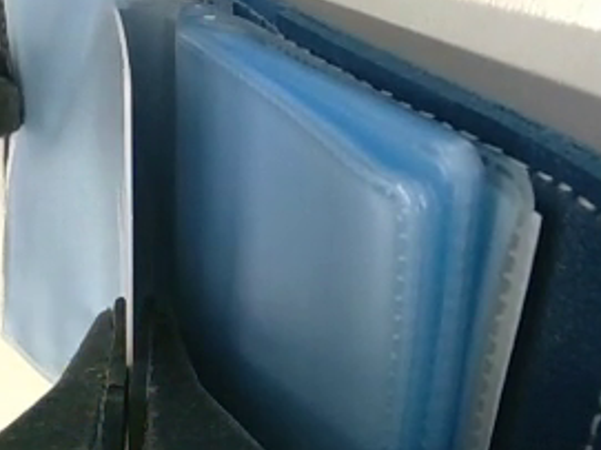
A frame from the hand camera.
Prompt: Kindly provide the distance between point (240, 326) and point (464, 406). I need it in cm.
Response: About 3.5cm, straight-line.

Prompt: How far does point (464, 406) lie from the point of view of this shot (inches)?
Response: Roughly 3.8in from the viewpoint.

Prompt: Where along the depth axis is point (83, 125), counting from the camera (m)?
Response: Around 0.159m.

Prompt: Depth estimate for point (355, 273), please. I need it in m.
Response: 0.097m from the camera.

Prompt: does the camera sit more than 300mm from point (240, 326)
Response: no

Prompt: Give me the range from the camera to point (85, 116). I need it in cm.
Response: Estimated at 15.7cm.

